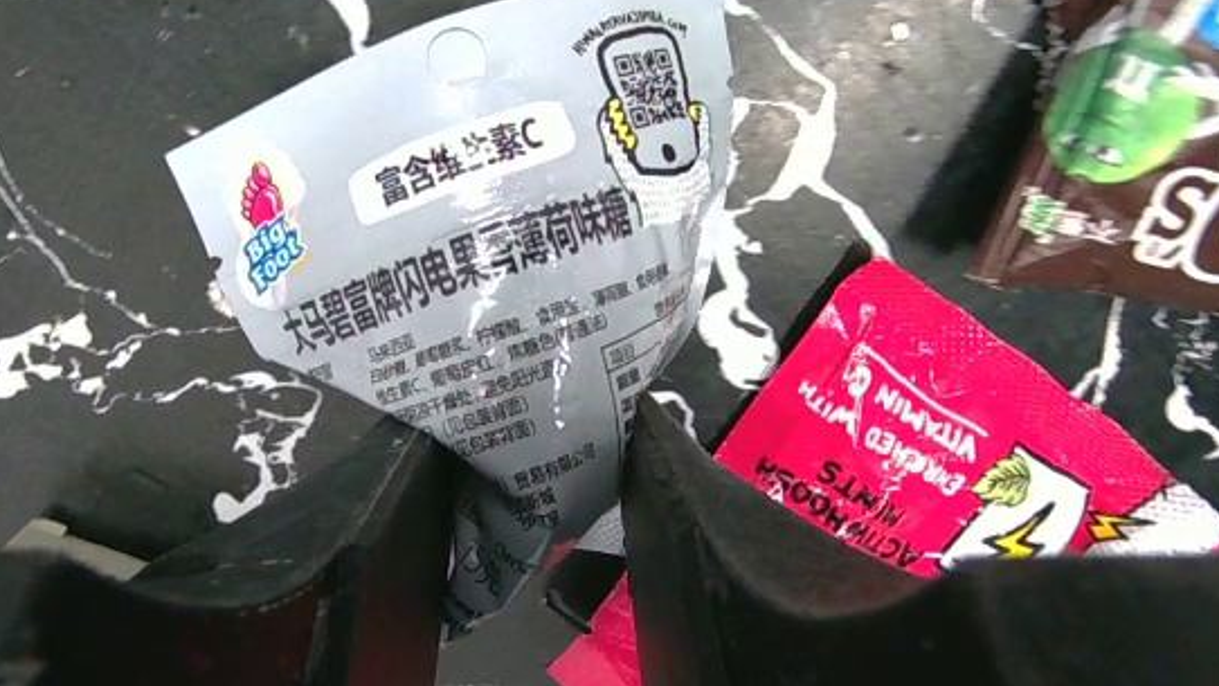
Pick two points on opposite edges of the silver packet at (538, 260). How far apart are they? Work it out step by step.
Real size: about 6.0 cm
Edge pixels: (415, 28), (628, 429)
Apparent size = sqrt((628 - 415)^2 + (429 - 28)^2) = 454 px
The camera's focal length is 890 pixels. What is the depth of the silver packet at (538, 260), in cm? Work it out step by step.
Distance = focal length * real size / apparent size = 890 * 6.0 / 454 = 11.8 cm
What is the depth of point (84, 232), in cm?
15.1
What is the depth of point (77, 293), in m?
0.154
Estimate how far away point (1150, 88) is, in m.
0.124
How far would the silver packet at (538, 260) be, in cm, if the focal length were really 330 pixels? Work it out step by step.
Distance = focal length * real size / apparent size = 330 * 6.0 / 454 = 4.4 cm
